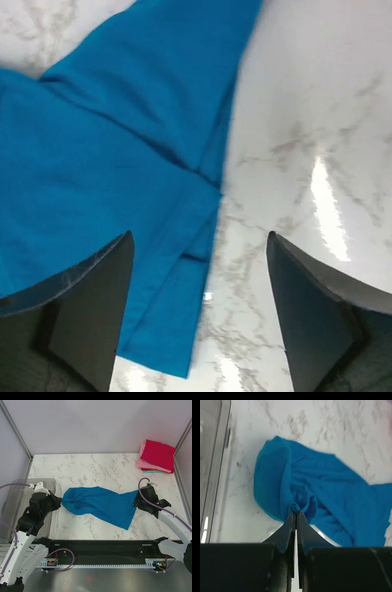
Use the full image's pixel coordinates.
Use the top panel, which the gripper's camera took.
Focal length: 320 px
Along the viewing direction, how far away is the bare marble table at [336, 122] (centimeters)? roughly 19.5 cm
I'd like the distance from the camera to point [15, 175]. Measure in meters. roughly 0.250 m
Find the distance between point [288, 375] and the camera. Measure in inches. roughly 9.5 in
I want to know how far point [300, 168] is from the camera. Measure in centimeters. roughly 20.6 cm
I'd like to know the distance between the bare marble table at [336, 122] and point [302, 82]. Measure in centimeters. roughly 3.3 cm
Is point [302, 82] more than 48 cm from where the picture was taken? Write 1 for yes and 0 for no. 0
